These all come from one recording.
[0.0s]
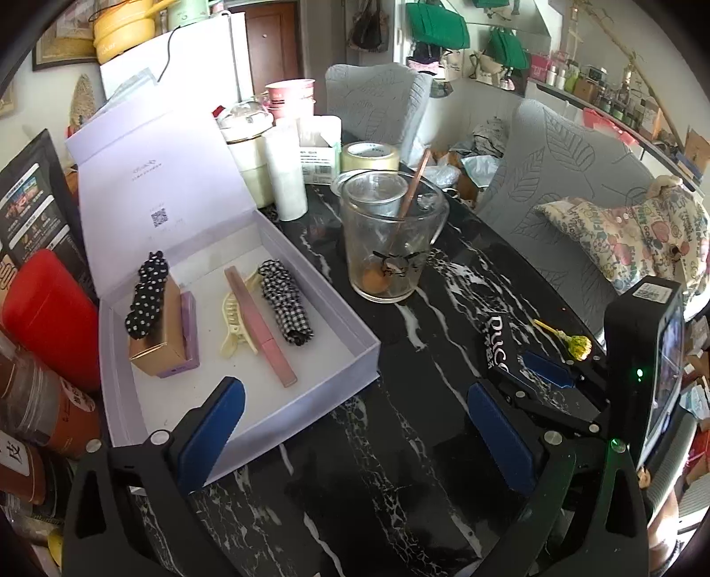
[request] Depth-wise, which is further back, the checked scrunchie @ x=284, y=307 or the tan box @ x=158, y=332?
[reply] The checked scrunchie.
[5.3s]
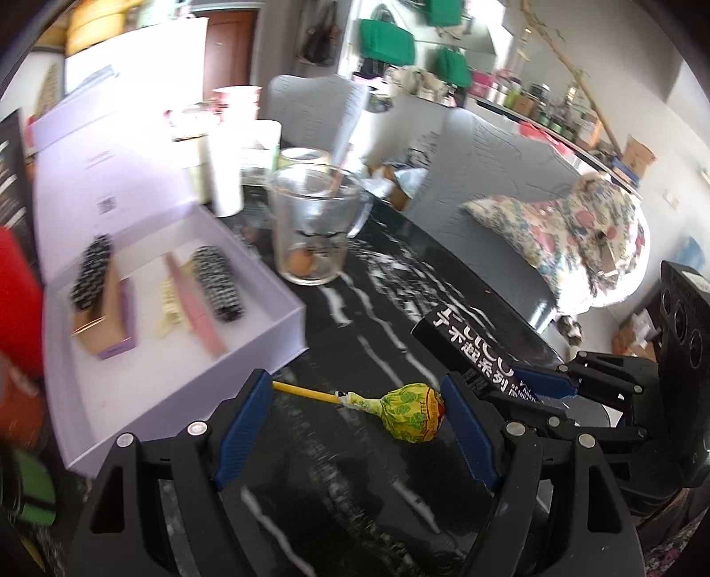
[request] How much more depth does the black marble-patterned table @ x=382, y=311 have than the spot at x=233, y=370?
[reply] Roughly 11.3 cm.
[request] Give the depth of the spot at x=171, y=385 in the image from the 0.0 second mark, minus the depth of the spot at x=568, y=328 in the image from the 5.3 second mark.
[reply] -114.8 cm.
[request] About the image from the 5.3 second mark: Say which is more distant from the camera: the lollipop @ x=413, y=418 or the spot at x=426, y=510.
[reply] The spot at x=426, y=510.
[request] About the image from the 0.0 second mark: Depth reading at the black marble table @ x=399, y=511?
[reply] Roughly 15.6 cm.
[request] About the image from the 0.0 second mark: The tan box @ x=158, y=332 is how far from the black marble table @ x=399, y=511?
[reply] Roughly 24.1 cm.
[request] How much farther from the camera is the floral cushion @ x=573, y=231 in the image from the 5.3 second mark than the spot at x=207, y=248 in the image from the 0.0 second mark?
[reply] 4.8 cm.
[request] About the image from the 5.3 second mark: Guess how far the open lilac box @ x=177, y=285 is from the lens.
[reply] Roughly 22.4 cm.
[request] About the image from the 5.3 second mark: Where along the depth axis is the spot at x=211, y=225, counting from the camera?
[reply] Roughly 26.4 cm.
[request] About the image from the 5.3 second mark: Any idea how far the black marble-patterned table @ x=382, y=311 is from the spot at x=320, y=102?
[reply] Roughly 63.6 cm.
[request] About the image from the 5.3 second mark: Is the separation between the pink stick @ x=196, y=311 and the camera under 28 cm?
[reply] Yes.
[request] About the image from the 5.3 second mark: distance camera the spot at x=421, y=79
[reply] Roughly 171.0 cm.
